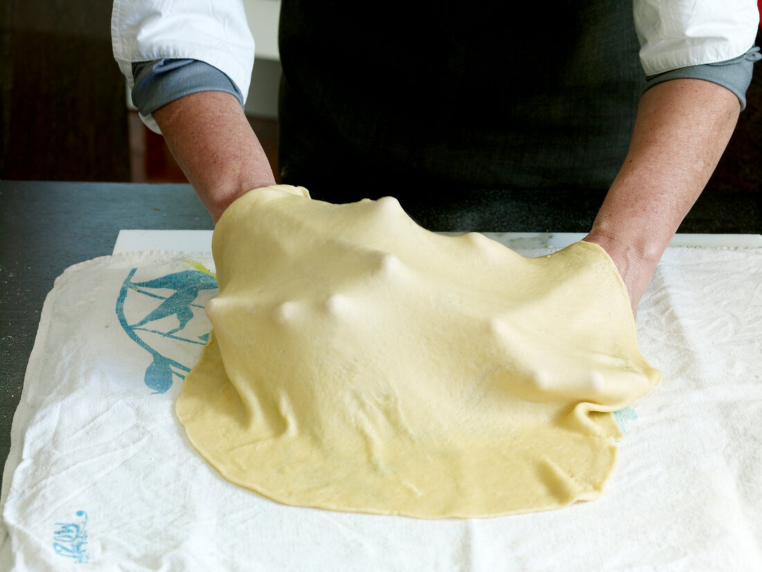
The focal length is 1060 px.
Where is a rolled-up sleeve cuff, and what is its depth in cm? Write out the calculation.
Pixel: (175, 83)
Opposite edges: (131, 89), (228, 77)
Apparent size = √((228 − 131)² + (89 − 77)²) = 98 px
Real size ≈ 10.4 cm
Distance from the camera = focal length × real size ÷ apparent size = 1060 × 10.4 ÷ 98 = 112.5 cm
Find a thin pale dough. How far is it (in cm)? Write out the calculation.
Pixel: (409, 365)
Opposite edges: (210, 338), (645, 391)
Apparent size = √((645 − 210)² + (391 − 338)²) = 438 px
Real size ≈ 39.0 cm
Distance from the camera = focal length × real size ÷ apparent size = 1060 × 39.0 ÷ 438 = 94.4 cm
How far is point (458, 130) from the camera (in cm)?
136.8
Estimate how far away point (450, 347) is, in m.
0.939
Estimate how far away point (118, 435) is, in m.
0.962
